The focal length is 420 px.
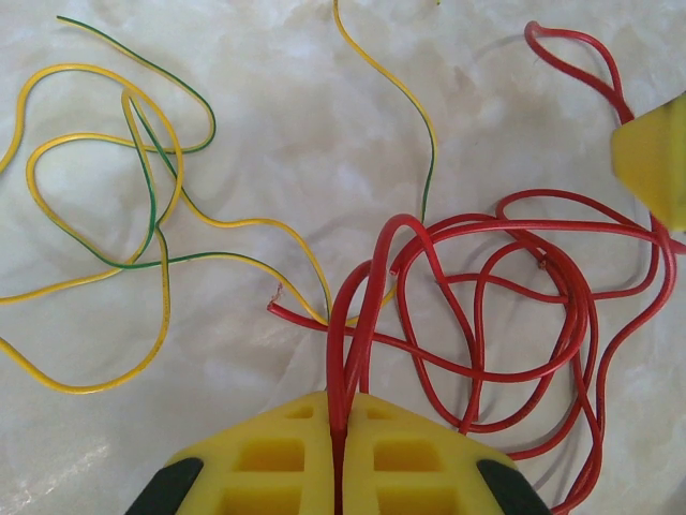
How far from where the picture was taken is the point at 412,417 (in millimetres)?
79

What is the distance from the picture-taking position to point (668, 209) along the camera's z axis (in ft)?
0.347

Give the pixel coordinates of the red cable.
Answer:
[352,317]

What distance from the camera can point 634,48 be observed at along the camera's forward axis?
0.757ft

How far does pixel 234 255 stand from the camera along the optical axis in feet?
0.477

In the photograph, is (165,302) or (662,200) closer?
(662,200)

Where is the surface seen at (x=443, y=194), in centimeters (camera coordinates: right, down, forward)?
(4.6, -2.8, 18.0)

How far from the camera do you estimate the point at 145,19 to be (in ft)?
0.490

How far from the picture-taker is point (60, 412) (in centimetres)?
12.8

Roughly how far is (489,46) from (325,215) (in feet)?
0.391

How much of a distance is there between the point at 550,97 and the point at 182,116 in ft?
0.568

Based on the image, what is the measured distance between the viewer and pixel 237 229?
151 mm

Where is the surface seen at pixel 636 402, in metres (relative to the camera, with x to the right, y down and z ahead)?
(0.145, 0.069, 0.202)

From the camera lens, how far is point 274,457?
74 millimetres

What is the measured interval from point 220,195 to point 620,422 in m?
0.207

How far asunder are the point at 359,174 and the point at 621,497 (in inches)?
7.48

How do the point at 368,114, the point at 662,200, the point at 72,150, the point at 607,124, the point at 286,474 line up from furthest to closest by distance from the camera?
the point at 607,124 > the point at 368,114 > the point at 72,150 > the point at 662,200 > the point at 286,474

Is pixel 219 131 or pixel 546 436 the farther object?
pixel 546 436
